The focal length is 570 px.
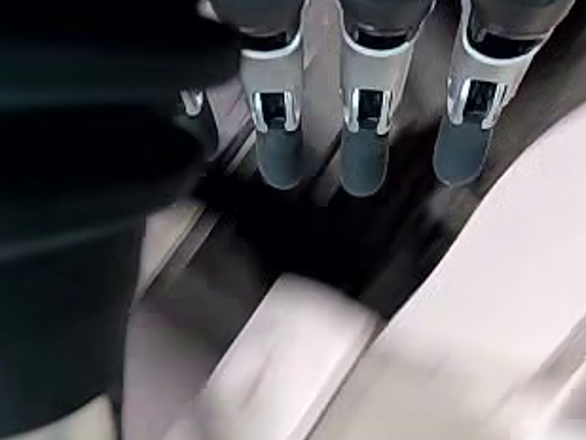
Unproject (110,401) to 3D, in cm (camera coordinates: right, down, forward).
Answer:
(-2.4, 2.4, 7.3)

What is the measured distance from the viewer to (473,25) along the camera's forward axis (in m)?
0.13

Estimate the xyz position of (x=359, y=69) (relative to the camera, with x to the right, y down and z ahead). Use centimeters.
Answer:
(1.7, -3.8, 15.0)

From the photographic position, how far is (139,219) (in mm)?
64

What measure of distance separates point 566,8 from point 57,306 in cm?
10.0

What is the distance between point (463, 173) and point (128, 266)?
14.1 centimetres

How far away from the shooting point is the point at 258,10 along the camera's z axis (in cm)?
8.9

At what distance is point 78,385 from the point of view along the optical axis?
68mm

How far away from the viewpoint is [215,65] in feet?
0.20

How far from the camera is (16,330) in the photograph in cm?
6.1

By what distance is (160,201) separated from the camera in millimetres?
63

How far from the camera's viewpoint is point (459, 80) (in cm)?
14.8

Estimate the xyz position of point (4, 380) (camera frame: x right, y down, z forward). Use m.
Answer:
(-0.031, 0.018, 0.062)

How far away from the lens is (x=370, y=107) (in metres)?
0.16
